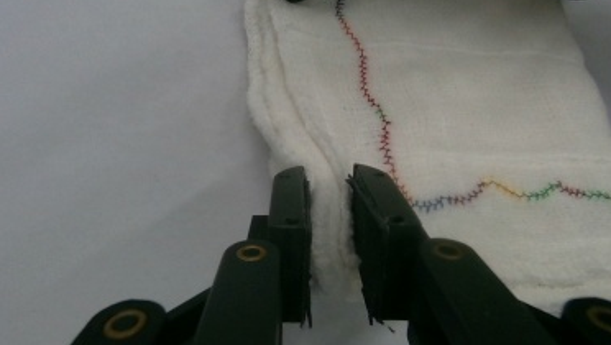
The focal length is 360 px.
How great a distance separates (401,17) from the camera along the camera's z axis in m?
0.140

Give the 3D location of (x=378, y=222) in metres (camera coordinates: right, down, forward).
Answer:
(0.015, 0.010, 0.075)

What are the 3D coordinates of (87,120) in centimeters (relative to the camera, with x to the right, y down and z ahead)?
(-7.8, -1.8, 12.4)

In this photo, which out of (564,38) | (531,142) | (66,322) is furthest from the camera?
(564,38)

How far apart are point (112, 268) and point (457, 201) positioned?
105 mm

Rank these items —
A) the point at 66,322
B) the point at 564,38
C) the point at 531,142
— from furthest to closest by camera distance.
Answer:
1. the point at 564,38
2. the point at 531,142
3. the point at 66,322

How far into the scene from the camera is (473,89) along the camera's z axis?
12.8 cm

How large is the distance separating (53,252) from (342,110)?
0.098 metres

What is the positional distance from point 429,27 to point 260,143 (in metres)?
0.079

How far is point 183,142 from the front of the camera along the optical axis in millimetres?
127

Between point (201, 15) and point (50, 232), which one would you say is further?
point (201, 15)

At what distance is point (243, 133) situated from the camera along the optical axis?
0.434ft

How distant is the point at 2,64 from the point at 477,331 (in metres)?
0.168

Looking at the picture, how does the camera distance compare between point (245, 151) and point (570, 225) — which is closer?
point (570, 225)

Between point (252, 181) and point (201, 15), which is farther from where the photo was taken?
point (201, 15)

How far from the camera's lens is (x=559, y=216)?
0.349 feet

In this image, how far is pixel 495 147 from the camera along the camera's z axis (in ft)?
0.381

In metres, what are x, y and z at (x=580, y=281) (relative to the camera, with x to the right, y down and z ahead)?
(0.076, 0.030, 0.100)

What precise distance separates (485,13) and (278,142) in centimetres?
10.9

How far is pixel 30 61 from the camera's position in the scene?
0.130m

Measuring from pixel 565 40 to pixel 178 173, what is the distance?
161 mm

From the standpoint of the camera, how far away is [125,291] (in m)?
0.104

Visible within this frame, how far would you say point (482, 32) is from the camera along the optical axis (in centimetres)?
14.4
